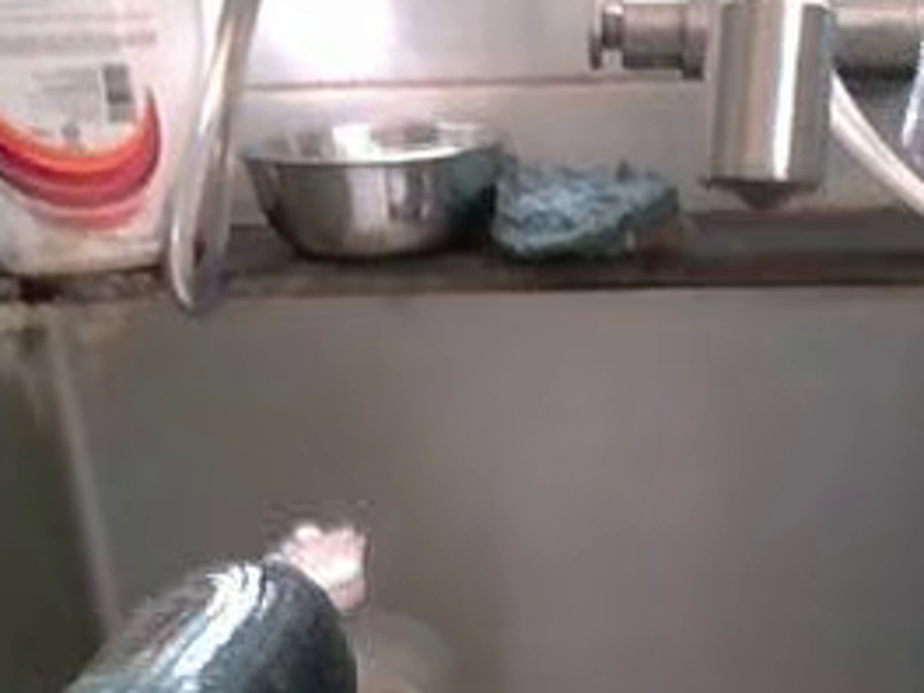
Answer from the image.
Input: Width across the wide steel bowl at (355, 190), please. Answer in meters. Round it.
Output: 0.07
